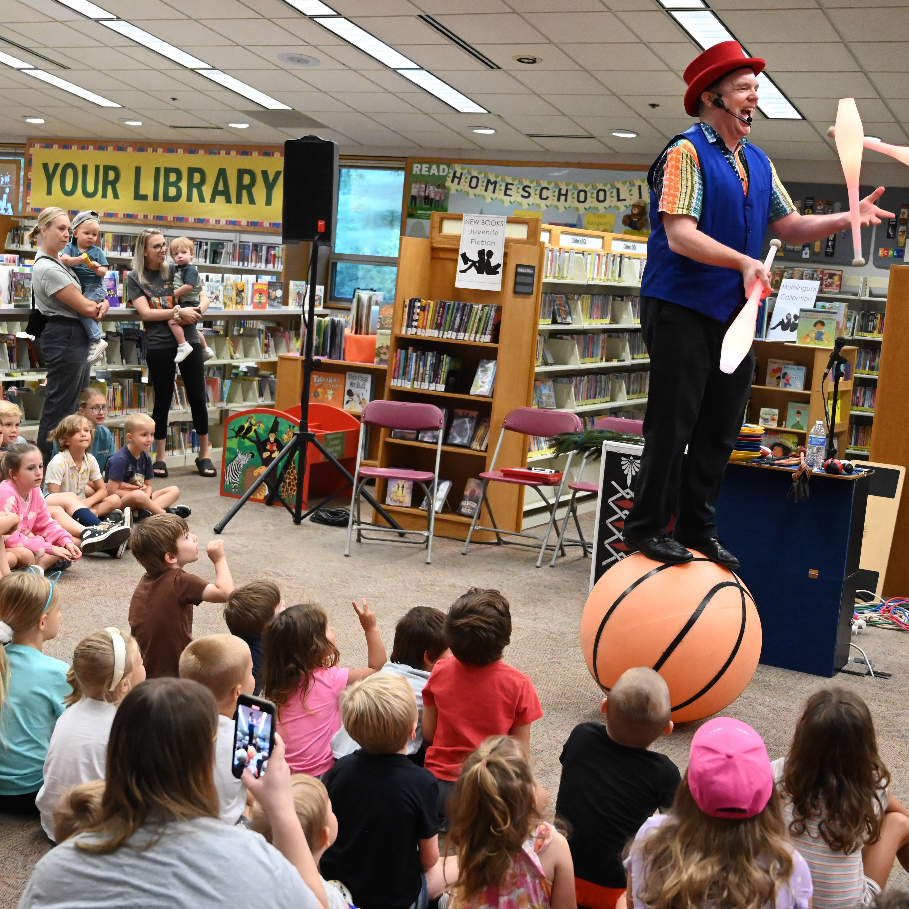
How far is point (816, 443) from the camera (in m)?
5.531
